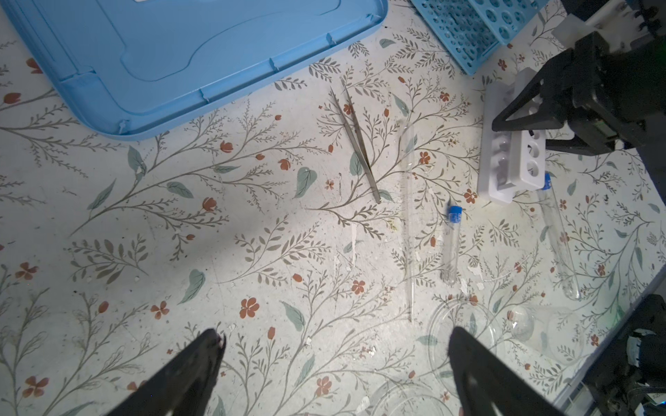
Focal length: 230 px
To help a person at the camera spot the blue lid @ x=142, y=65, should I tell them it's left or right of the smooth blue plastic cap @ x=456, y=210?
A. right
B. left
B.
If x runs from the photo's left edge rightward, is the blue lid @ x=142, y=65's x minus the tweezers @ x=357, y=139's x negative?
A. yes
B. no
A.
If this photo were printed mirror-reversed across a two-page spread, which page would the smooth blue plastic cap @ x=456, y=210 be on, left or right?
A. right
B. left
B.
